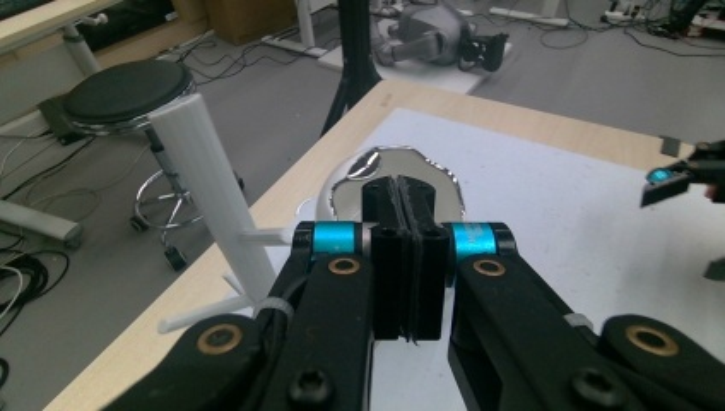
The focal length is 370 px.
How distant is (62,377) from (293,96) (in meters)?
1.396

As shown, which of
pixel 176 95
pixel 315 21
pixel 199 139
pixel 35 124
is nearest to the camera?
pixel 199 139

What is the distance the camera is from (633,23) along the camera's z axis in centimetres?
226.5

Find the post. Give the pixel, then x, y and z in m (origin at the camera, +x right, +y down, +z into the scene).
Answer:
(212, 197), at (-0.064, -0.003, 0.158)

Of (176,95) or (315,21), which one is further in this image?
(315,21)

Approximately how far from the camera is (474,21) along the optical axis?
2.389 metres

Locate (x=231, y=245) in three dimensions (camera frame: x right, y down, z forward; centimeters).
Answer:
(-6.1, 1.9, 17.3)

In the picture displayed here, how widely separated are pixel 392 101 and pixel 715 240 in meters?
0.458

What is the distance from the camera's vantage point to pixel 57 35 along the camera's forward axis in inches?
55.23

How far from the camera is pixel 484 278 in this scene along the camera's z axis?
7.2 cm

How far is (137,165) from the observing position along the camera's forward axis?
1.545 m

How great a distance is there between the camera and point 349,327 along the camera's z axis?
5.9cm

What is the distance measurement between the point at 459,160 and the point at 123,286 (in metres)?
1.118

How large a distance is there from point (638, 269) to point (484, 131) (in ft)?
0.858

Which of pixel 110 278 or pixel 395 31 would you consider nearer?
pixel 110 278

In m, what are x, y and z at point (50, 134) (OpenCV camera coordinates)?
(-1.459, -0.332, 1.720)

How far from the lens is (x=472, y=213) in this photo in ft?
1.409

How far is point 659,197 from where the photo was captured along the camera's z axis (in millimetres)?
336
